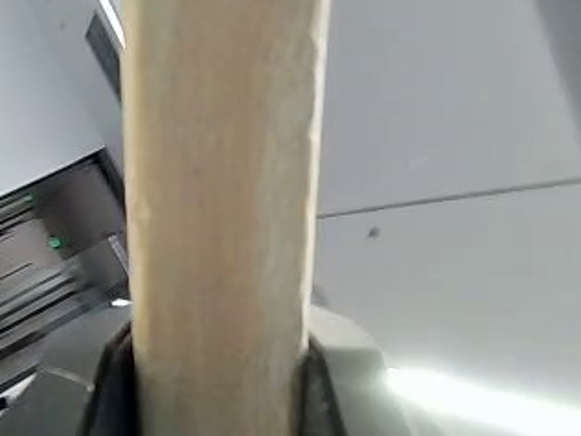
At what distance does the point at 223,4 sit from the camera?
6.4cm

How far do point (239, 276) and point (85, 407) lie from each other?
0.024 meters

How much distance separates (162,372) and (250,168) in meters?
0.028

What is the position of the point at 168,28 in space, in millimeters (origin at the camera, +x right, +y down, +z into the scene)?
(-14, -21, 64)

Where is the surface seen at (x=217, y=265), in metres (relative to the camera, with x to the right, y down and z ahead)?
(-0.009, 0.006, 0.068)

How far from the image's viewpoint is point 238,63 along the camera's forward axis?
6.5 cm

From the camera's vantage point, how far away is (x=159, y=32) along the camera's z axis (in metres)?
0.064

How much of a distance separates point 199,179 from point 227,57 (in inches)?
0.55

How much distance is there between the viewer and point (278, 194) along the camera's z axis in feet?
0.224

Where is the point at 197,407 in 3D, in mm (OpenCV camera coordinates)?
(-12, 25, 70)

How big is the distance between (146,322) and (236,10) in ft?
0.126

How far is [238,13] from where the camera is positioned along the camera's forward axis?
0.065m

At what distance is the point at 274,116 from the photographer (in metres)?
0.067

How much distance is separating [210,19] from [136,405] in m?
0.050

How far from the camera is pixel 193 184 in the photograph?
0.066 m

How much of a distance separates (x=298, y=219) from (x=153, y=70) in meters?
0.024

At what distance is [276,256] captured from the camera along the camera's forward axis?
69mm

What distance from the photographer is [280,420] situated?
7.3 centimetres
